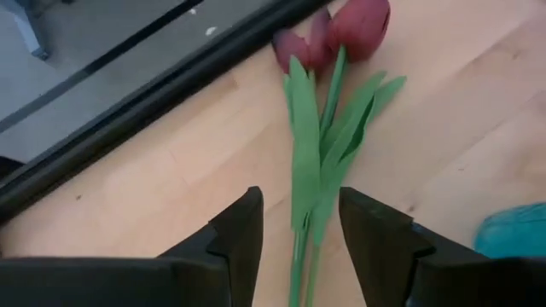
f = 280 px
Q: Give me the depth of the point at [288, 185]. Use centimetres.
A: 18.7 centimetres, roughly.
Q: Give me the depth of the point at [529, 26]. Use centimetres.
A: 19.7 centimetres, roughly.
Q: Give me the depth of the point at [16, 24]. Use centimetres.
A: 156.4 centimetres, roughly.
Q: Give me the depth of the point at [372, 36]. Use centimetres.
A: 18.6 centimetres, roughly.
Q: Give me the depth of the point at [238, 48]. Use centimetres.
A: 21.3 centimetres, roughly.
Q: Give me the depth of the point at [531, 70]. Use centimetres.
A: 18.7 centimetres, roughly.
